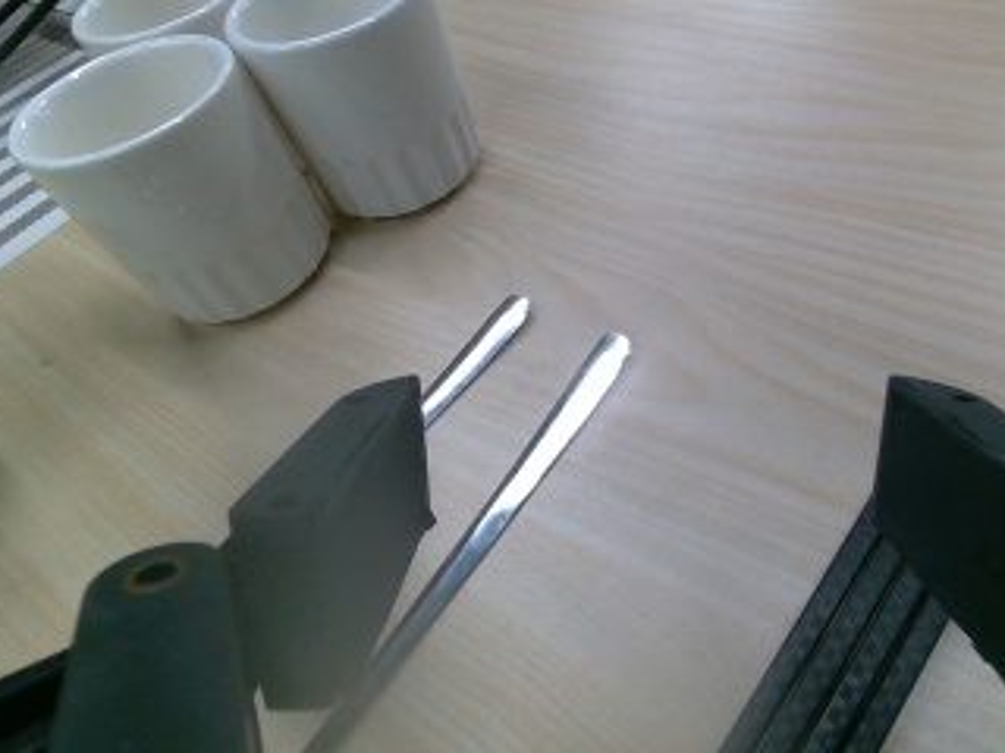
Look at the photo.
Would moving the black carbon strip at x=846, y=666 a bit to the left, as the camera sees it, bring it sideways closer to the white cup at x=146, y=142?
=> Yes
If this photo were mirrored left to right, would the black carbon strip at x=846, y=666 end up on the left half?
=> Yes
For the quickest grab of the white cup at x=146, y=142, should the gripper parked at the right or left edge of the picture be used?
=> Left
